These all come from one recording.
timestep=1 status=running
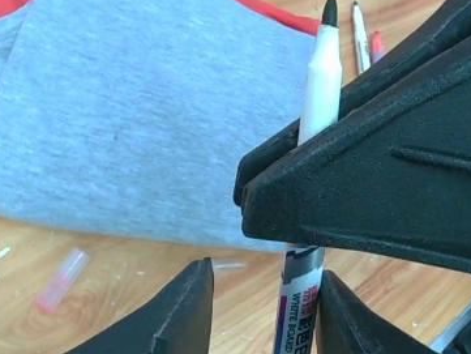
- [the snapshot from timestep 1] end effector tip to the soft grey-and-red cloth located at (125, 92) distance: 20 cm
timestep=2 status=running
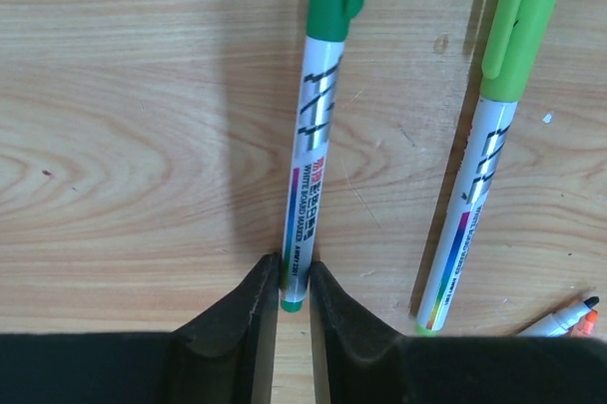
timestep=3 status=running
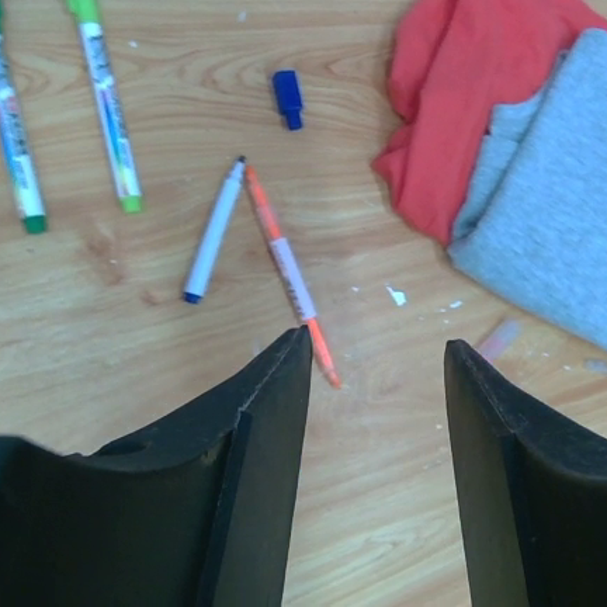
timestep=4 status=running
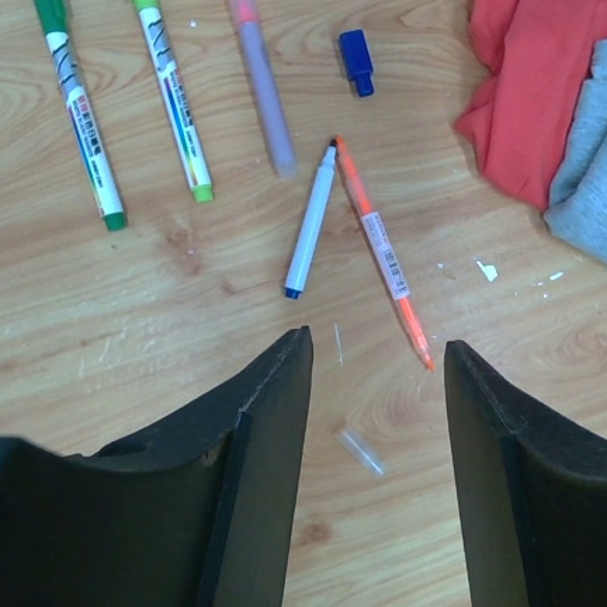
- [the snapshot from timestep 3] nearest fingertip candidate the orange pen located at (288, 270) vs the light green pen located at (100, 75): the orange pen
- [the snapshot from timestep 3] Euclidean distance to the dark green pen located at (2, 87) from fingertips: 24 cm
